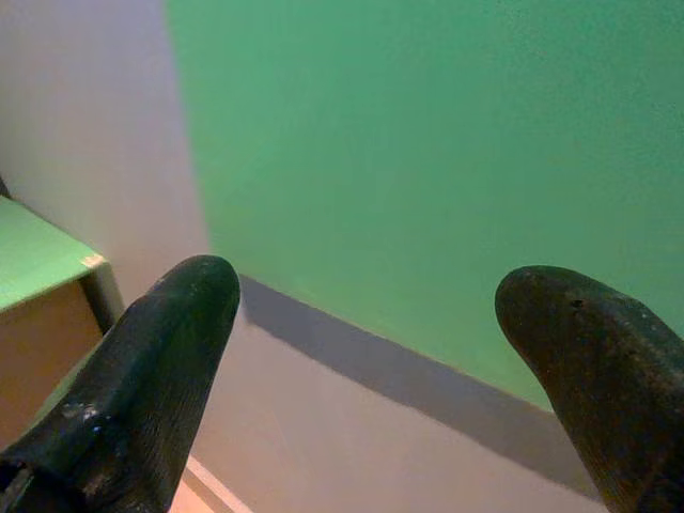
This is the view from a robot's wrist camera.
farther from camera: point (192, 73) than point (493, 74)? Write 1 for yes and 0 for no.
1
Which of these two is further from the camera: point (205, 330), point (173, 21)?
Point (173, 21)
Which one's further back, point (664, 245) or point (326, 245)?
Point (326, 245)
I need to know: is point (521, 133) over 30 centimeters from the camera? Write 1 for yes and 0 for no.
0
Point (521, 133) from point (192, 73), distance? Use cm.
21.6 centimeters
